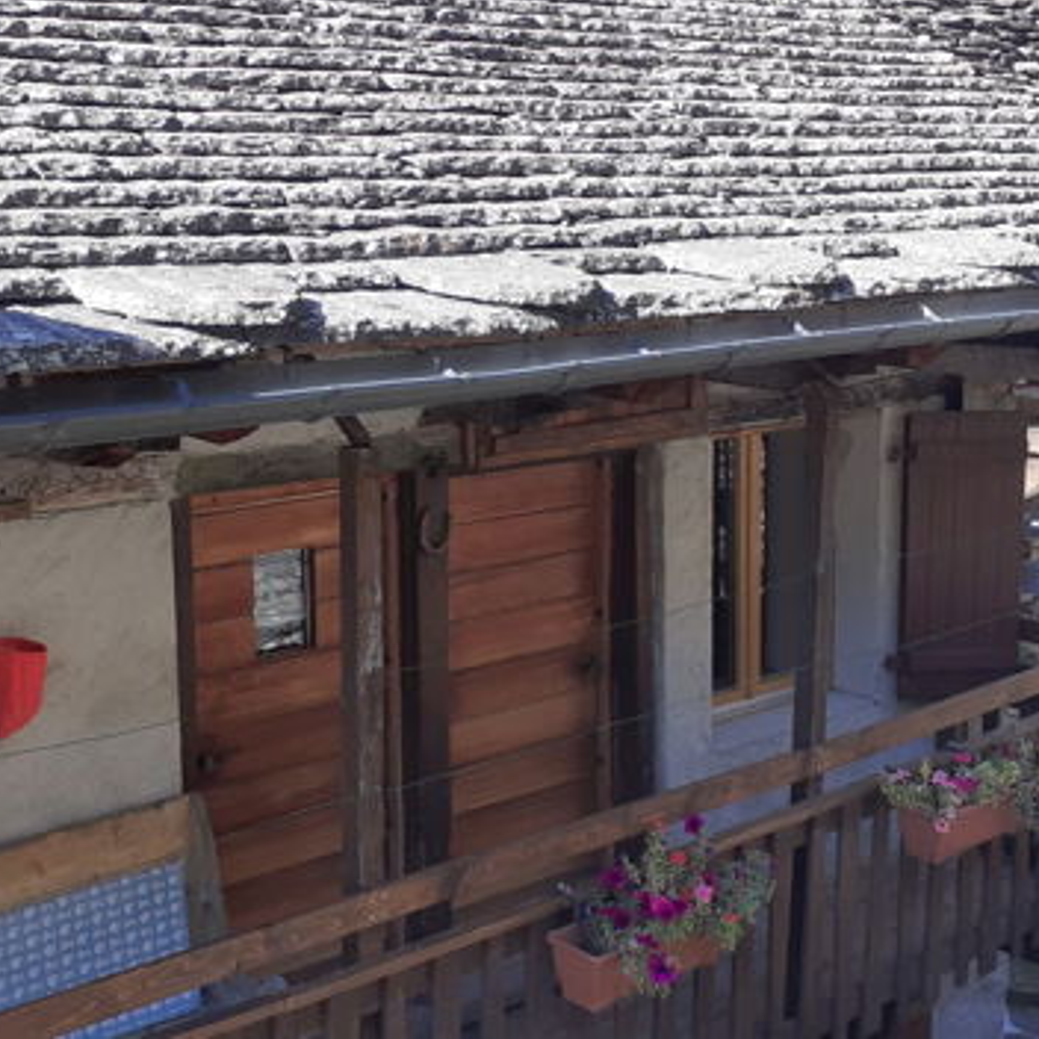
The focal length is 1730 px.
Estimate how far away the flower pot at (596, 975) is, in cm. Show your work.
Endpoints: (546, 941), (633, 996)
Real size ≈ 31.0 cm
Apparent size = √((633 - 546)² + (996 - 941)²) = 103 px
Distance = focal length × real size / apparent size = 1730 × 31.0 / 103 = 520.7 cm
